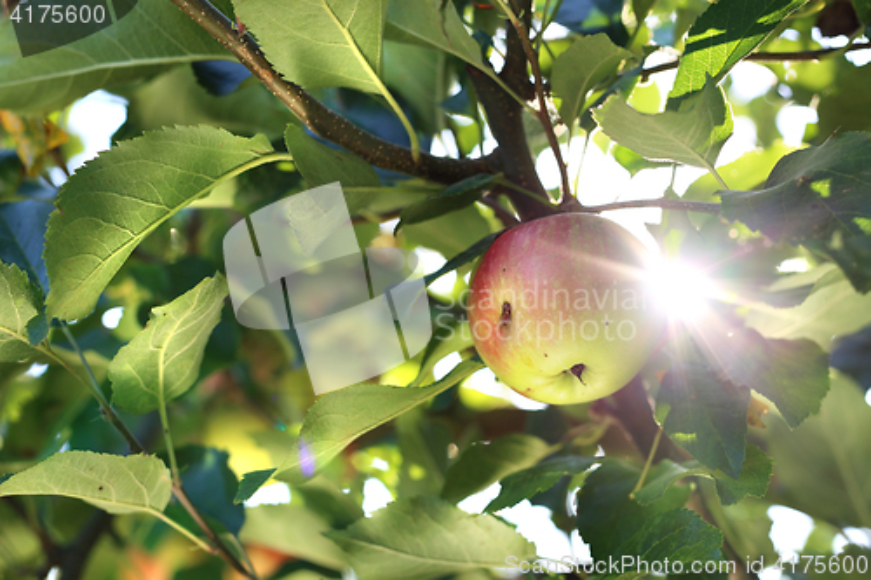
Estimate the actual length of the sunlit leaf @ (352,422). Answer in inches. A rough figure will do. About 4 in, I think.
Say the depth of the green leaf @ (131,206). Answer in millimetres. That's 259 mm.
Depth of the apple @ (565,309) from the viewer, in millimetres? The depth is 272 mm.
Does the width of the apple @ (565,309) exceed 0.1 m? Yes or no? no
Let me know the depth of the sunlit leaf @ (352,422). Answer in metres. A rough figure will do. Approximately 0.27 m.
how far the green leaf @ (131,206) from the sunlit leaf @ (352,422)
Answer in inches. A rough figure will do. approx 4 in
